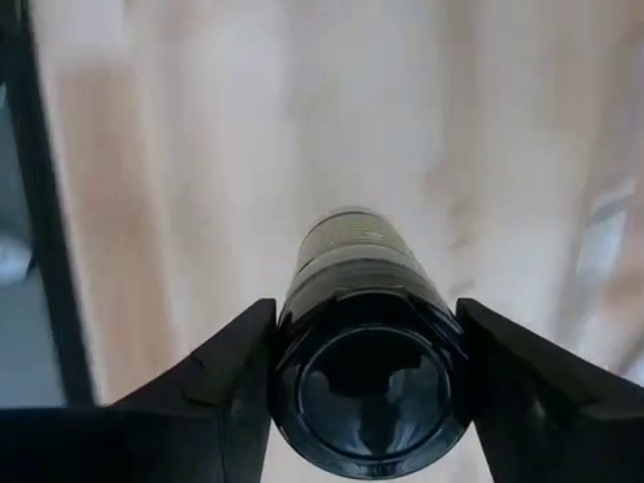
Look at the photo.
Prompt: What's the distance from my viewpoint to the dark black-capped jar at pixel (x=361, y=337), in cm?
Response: 8.1cm.

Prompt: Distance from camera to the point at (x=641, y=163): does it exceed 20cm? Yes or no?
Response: Yes.

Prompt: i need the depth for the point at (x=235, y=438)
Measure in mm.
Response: 67mm.

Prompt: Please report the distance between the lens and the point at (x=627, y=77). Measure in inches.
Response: 9.2in.

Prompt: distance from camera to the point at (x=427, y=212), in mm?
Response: 245mm.

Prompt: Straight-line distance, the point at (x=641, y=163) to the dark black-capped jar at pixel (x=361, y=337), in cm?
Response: 24.2cm.

